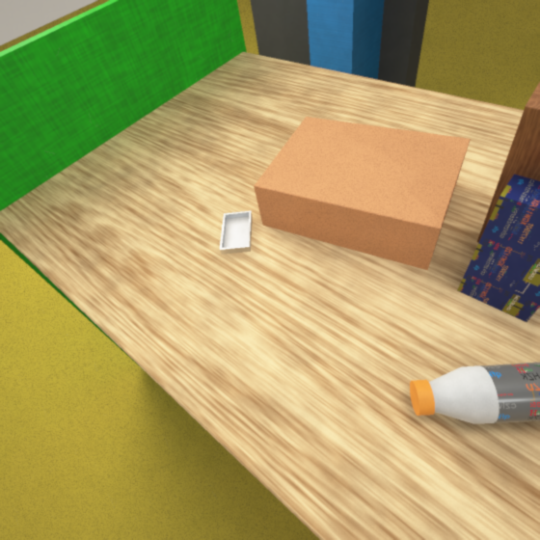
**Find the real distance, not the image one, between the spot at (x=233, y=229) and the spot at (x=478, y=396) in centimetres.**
35.8

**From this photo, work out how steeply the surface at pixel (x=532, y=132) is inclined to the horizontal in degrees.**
71

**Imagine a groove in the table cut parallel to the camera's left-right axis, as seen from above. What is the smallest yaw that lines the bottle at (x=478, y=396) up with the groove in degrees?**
0

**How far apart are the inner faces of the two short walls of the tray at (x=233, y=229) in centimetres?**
6.5

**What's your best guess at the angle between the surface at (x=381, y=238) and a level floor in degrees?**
90

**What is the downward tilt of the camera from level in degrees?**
52

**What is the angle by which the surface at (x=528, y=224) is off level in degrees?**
90

